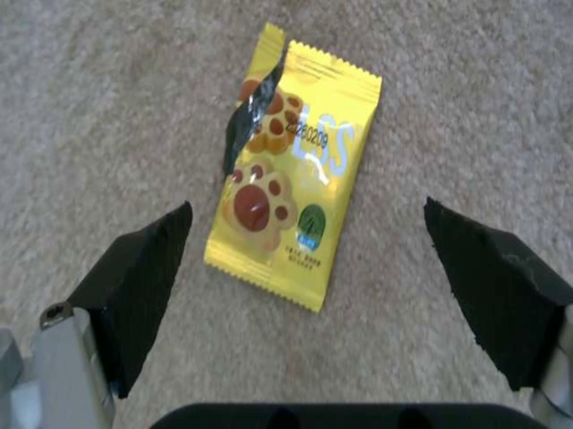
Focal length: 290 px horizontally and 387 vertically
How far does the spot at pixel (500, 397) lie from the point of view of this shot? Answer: Maybe 13.0 centimetres.
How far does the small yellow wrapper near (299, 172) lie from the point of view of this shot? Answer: Maybe 12.4 centimetres.
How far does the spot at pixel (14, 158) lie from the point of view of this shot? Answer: Maybe 14.3 centimetres.
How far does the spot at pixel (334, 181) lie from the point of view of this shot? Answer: Maybe 12.3 centimetres.
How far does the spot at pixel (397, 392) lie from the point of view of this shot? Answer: Maybe 13.2 centimetres.
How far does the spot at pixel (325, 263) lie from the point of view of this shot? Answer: Maybe 12.6 centimetres.
